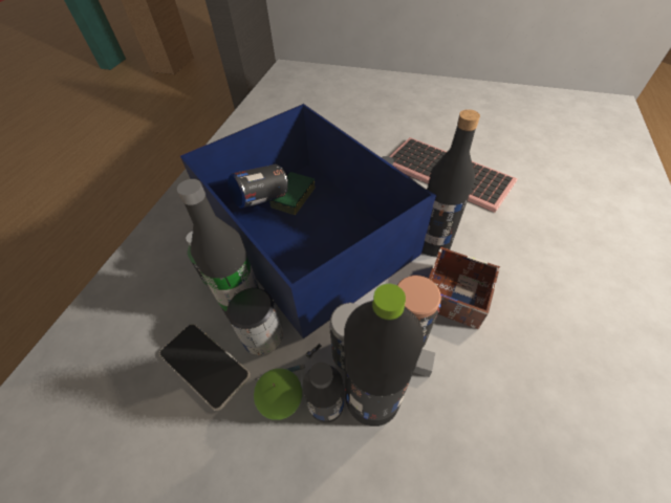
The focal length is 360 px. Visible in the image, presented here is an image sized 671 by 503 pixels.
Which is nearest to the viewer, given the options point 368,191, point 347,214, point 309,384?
point 309,384

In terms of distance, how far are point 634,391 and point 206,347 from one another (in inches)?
27.93

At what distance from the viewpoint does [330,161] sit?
2.778ft

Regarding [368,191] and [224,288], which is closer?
[224,288]

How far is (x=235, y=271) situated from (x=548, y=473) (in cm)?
53.8

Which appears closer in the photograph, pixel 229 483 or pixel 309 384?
pixel 309 384

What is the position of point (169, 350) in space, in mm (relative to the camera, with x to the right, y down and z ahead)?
(-292, 174, 629)

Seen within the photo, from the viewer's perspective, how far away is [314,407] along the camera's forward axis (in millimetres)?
497

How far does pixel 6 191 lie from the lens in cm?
186.4

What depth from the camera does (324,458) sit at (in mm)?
526

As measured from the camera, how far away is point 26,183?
1.896 metres

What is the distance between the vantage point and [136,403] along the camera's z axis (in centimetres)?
58.2

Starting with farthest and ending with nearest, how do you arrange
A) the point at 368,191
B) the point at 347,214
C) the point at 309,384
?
1. the point at 347,214
2. the point at 368,191
3. the point at 309,384

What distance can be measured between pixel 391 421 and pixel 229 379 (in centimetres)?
27.1

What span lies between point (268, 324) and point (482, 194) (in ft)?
1.904

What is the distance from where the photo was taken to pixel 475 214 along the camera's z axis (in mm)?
820

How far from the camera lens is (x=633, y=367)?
59.4 centimetres

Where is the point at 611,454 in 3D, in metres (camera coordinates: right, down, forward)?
(0.400, 0.293, 0.518)

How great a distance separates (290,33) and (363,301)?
1.055 metres

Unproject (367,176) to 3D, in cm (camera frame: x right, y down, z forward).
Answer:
(6.7, -15.7, 75.2)

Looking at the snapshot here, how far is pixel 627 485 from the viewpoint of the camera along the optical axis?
0.494 m

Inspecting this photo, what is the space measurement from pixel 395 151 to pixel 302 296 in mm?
567
